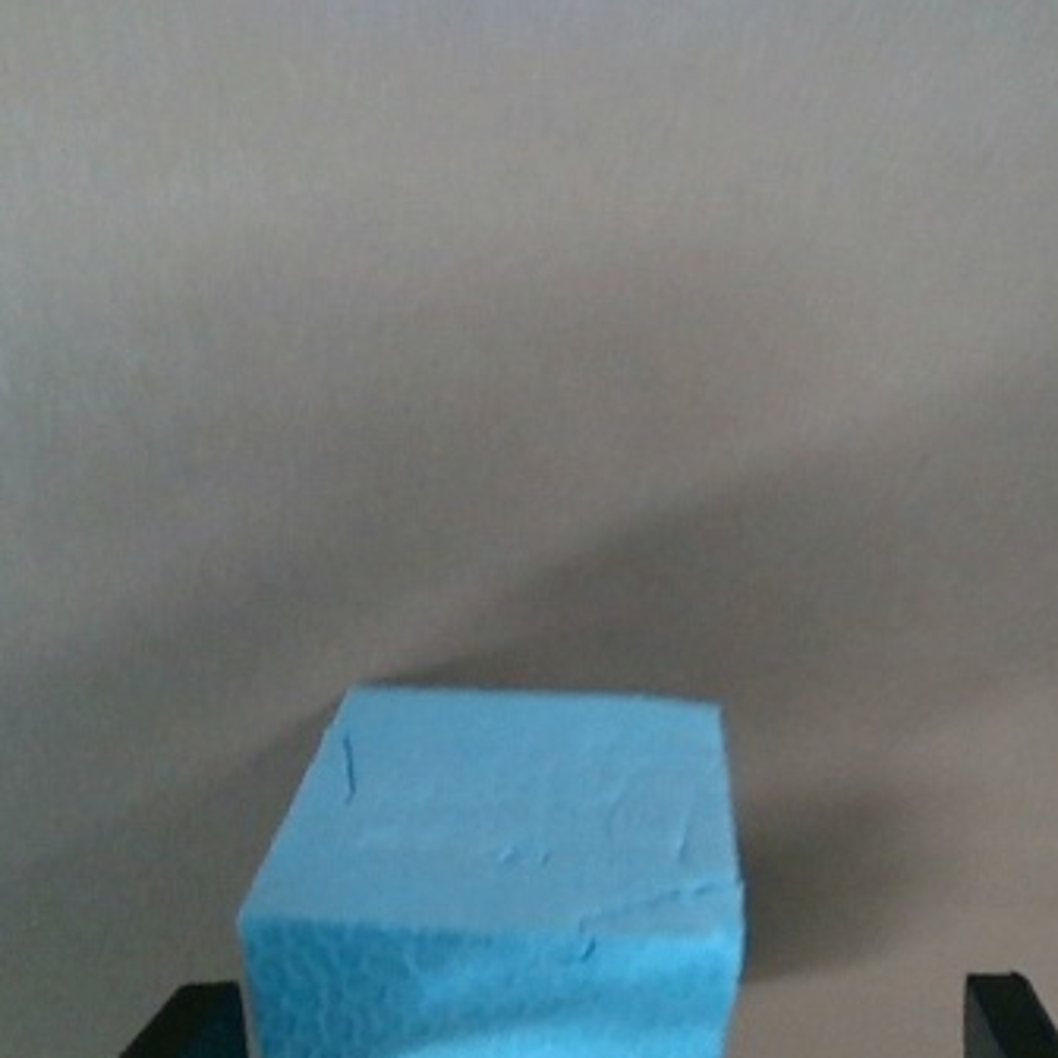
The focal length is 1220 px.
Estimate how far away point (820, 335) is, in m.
0.177
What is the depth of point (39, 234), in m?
0.167
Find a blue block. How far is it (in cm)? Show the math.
Position in the image: (495, 911)
Endpoints: (248, 989), (733, 998)
Apparent size = √((733 − 248)² + (998 − 989)²) = 485 px
True size ≈ 5.4 cm
Distance from the camera = focal length × true size ÷ apparent size = 1220 × 5.4 ÷ 485 = 13.6 cm
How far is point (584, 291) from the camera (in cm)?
17.3
